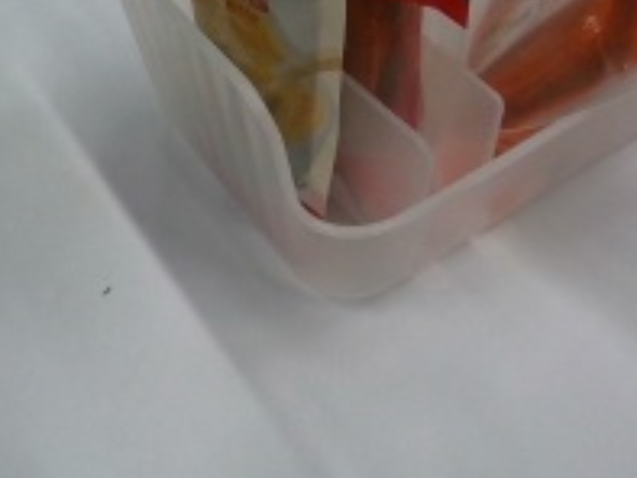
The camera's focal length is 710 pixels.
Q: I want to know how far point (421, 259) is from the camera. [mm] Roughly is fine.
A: 229
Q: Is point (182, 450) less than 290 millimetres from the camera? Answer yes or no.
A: Yes
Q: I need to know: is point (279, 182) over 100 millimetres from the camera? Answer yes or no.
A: Yes
